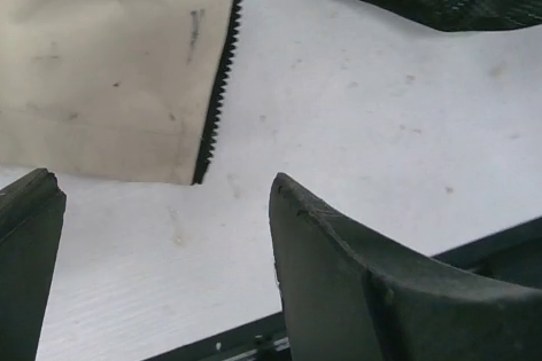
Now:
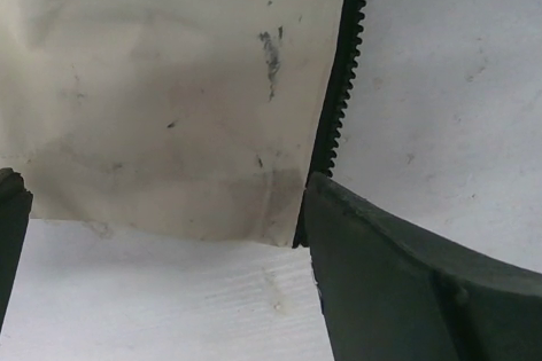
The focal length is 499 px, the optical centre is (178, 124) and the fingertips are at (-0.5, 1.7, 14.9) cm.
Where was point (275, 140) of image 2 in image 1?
[185, 99]
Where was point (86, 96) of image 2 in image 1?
[59, 58]
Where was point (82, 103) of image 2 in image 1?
[54, 63]
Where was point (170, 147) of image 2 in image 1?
[112, 102]
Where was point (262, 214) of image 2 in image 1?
[171, 158]
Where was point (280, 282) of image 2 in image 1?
[180, 217]
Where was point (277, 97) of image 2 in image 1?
[192, 62]
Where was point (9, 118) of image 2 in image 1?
out of view
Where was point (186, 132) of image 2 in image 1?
[125, 90]
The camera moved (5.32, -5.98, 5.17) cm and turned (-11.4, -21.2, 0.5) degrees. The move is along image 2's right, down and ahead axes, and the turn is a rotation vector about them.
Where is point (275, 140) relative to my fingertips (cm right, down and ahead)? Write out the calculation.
In image 1: (185, 99)
Lens distortion: small
Without the rotation = (185, 99) rotated by (11.4, 21.2, -0.5) degrees = (383, -11)
Shift in y = -11 - 140 = -151 px
Pixels from centre = -11 - 124 = -135 px
Depth = (focal length × move down - pixels from centre × move ahead) / shift = (499 × (-5.98) - (-135) × 5.17) / (-151) = (-2984.02 - (-697.95)) / (-151) = -2286.07 / (-151) = 15.1 cm
Right of the camera = (x - centre x) × depth / focal length = (275 - 178) × 15.1 / 499 = 2.9 cm
Down from the camera = (y - centre y) × depth / focal length = (140 - 124) × 15.1 / 499 = 0.5 cm
From the fingertips = (right, down, depth) - fingertips = (2.9, 0.5, 15.1) - (-0.5, 1.7, 14.9) = (3.4, -1.2, 0.2) cm
If I closed now, would that point be between the fingertips? maybe
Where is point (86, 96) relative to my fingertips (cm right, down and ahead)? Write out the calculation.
In image 1: (59, 58)
Lens distortion: small
Without the rotation = (59, 58) rotated by (11.4, 21.2, -0.5) degrees = (245, -46)
Shift in x = 245 - 86 = 159 px
Pixels from centre = 245 - 178 = 67 px
Depth = (focal length × move right - pixels from centre × move ahead) / shift = (499 × 5.32 - 67 × 5.17) / 159 = (2654.68 - 346.39) / 159 = 2308.29 / 159 = 14.5 cm
Right of the camera = (x - centre x) × depth / focal length = (86 - 178) × 14.5 / 499 = -2.7 cm
Down from the camera = (y - centre y) × depth / focal length = (96 - 124) × 14.5 / 499 = -0.8 cm
From the fingertips = (right, down, depth) - fingertips = (-2.7, -0.8, 14.5) - (-0.5, 1.7, 14.9) = (-2.2, -2.5, -0.4) cm
If I closed now, would that point be between the fingertips? no
